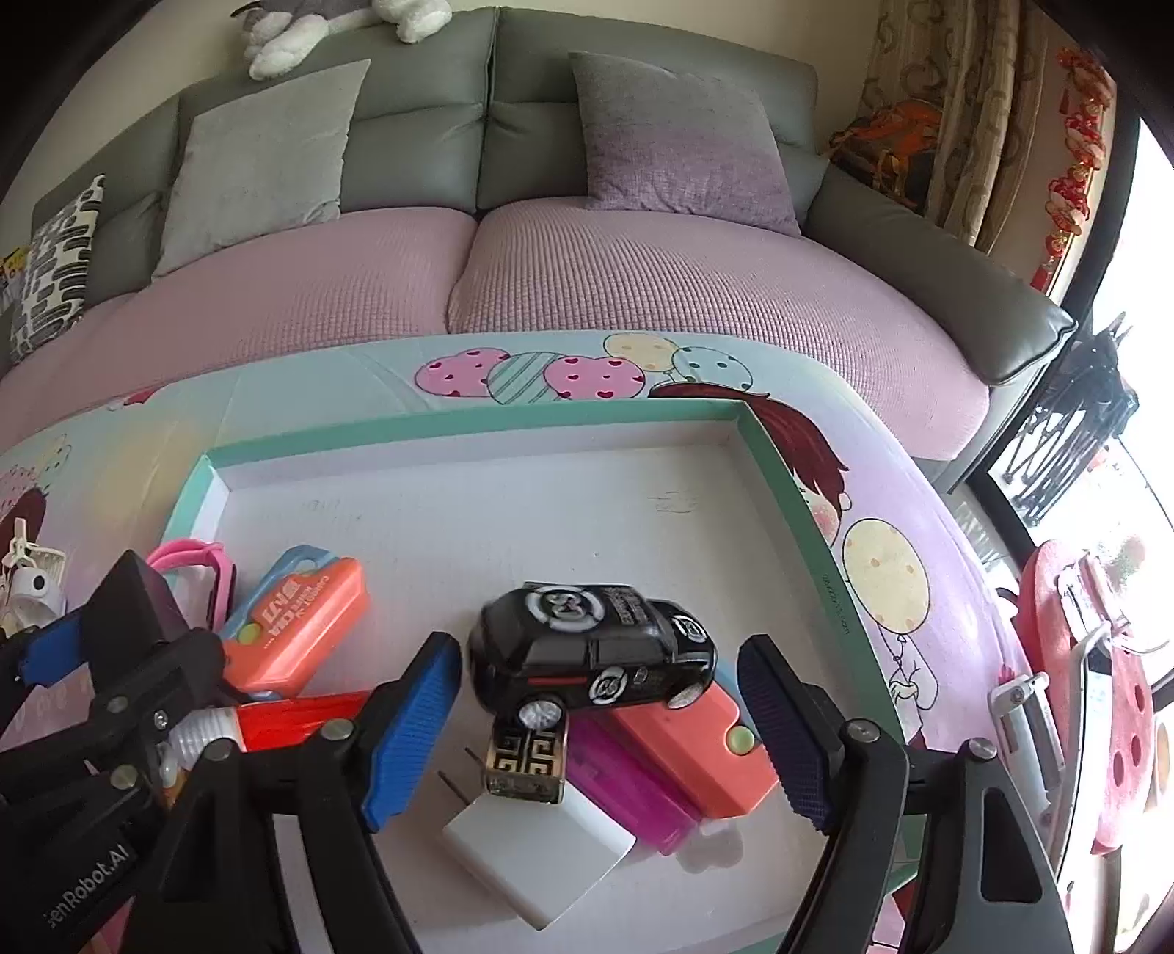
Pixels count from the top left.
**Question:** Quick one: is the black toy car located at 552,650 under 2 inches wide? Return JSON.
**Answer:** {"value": true}

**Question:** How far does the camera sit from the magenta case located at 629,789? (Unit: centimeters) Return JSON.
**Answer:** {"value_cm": 13}

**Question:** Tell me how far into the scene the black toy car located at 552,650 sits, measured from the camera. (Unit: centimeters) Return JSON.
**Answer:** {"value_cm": 10}

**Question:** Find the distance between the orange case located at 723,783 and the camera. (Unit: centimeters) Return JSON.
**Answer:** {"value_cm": 12}

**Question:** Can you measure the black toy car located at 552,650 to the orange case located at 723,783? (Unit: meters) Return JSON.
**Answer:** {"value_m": 0.07}

